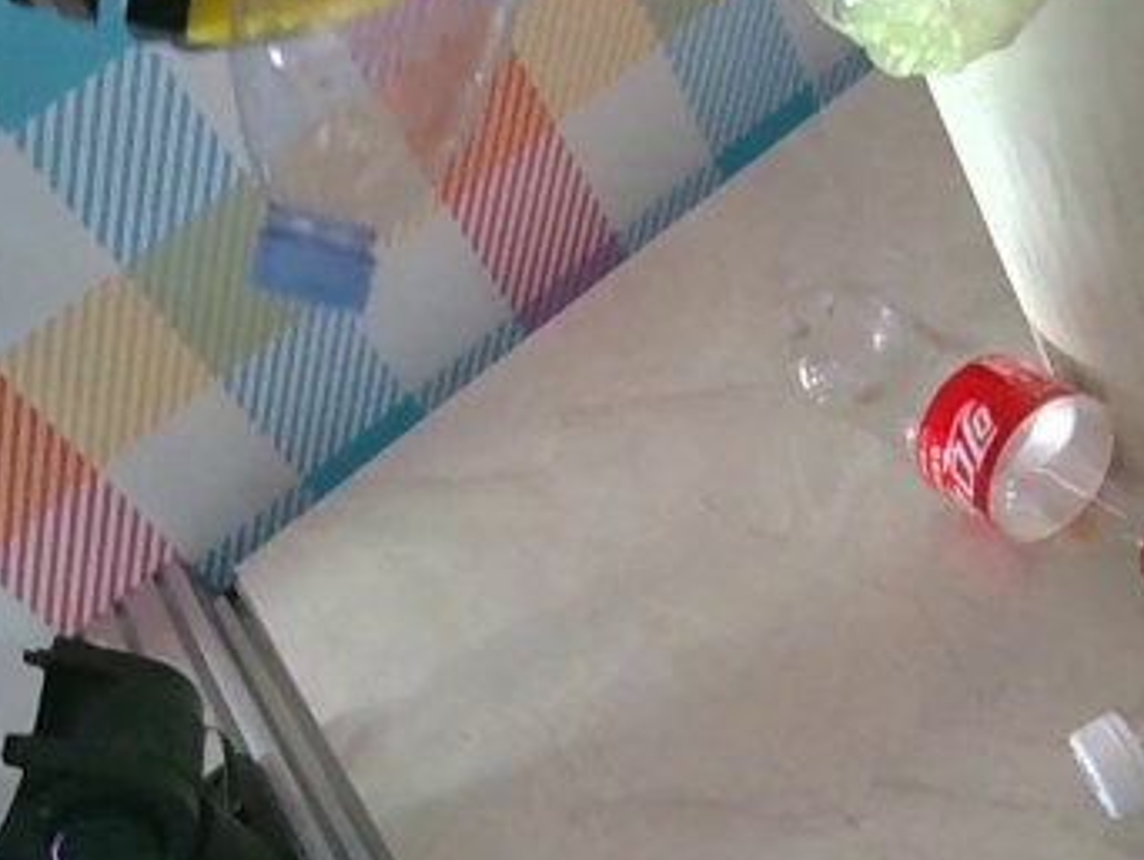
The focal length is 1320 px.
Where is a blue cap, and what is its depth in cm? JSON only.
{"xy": [312, 259], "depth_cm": 33.4}
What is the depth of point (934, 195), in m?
0.721
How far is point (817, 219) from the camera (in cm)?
75.7
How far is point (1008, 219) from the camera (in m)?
0.469
